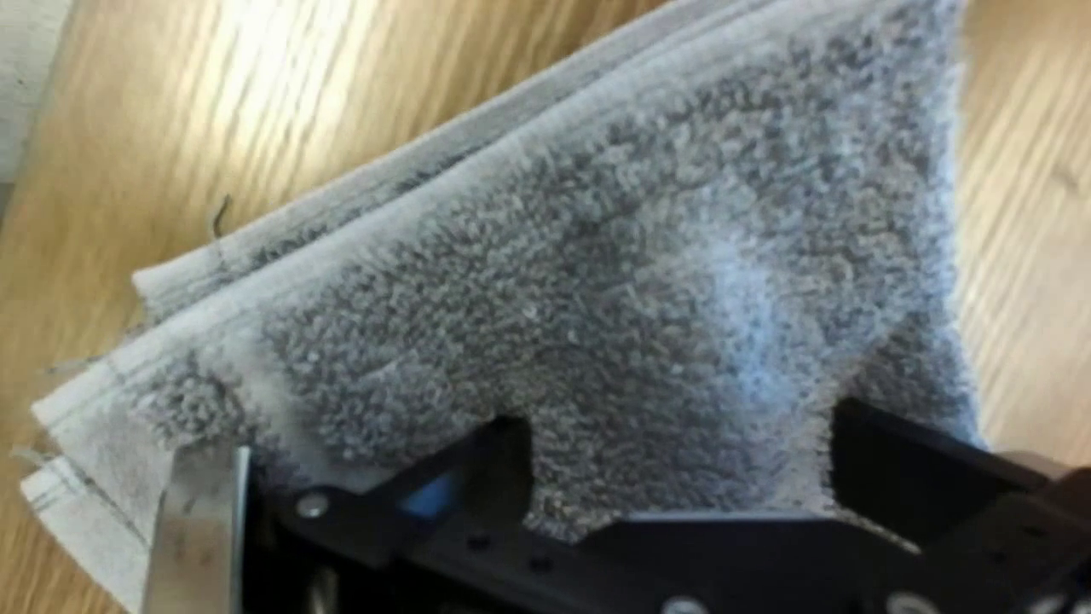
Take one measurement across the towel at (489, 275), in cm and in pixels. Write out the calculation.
Physical size ≈ 16.6 cm
Edge pixels: (137, 291), (955, 255)
Size in the image = √((955 − 137)² + (291 − 255)²) = 819 px
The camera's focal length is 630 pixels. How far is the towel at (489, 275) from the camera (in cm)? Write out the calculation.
Depth = focal length × physical size ÷ size in the image = 630 × 16.6 ÷ 819 = 12.8 cm
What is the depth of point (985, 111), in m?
0.14
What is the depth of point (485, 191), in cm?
12.0
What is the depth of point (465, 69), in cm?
12.6
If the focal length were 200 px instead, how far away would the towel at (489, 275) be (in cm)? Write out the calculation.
Depth = focal length × physical size ÷ size in the image = 200 × 16.6 ÷ 819 = 4.1 cm
